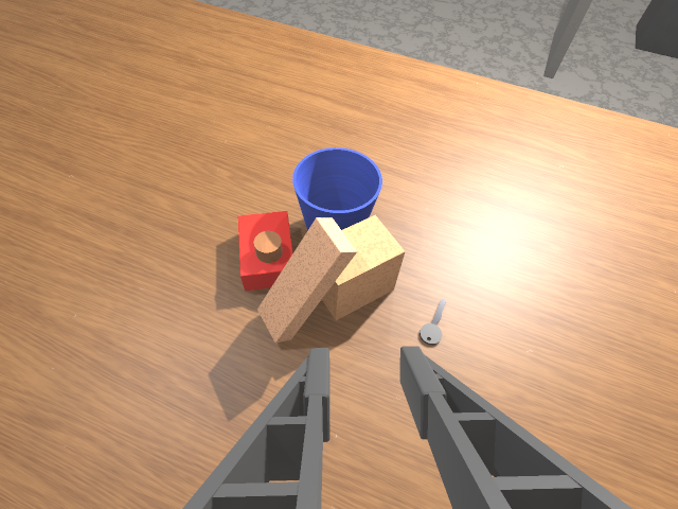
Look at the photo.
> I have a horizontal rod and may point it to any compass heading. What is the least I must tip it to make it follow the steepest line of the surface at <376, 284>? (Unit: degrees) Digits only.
90
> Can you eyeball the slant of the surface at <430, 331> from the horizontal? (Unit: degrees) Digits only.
0
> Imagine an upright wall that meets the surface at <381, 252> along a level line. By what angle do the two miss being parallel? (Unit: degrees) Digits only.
90
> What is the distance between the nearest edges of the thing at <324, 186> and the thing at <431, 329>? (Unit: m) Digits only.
0.11
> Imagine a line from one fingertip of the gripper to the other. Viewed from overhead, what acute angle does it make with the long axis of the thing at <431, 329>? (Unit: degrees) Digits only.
53
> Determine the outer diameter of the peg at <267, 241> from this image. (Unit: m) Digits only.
0.03
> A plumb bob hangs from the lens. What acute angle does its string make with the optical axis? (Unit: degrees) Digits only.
34
